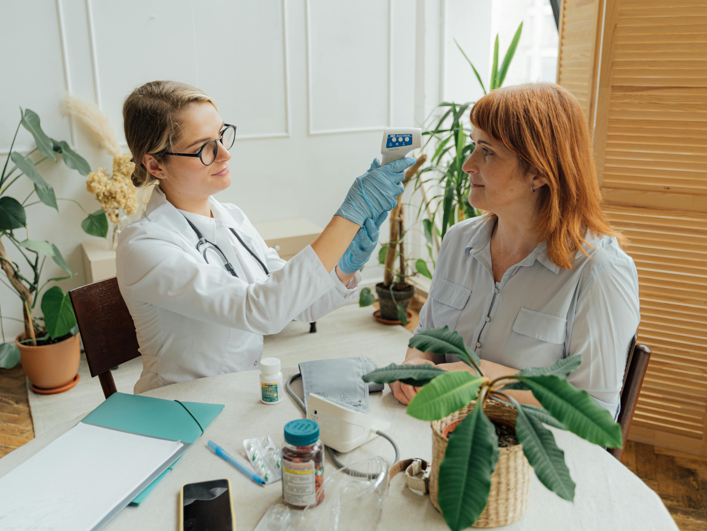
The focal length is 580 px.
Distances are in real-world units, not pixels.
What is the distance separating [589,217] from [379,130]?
263 centimetres

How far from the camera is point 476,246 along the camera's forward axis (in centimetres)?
155

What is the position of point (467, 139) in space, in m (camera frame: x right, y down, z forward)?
(0.65, -0.72, 3.29)

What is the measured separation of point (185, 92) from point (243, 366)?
2.42 ft

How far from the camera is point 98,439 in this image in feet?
3.69

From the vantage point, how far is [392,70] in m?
3.77

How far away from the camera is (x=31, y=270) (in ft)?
10.4

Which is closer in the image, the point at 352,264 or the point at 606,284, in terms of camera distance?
the point at 606,284

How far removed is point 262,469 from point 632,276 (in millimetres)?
903

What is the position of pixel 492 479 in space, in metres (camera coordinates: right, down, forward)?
(0.20, 0.31, 0.84)

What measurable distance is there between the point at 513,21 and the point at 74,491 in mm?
3649

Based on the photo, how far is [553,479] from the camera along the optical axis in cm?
71

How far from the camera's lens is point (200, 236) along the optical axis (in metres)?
1.59

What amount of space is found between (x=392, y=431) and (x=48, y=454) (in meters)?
0.64

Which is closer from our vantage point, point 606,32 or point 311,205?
point 606,32

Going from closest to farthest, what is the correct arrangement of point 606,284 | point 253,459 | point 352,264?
point 253,459 < point 606,284 < point 352,264

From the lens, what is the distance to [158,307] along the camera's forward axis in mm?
1468

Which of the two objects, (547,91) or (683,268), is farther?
(683,268)

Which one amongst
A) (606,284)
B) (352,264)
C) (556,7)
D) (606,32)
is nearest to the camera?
(606,284)

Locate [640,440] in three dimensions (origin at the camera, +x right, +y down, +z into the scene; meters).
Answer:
(1.19, 0.72, 2.38)

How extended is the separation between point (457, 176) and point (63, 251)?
2166 millimetres

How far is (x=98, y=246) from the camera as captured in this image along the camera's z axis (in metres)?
3.16

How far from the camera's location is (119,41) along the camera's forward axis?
307cm
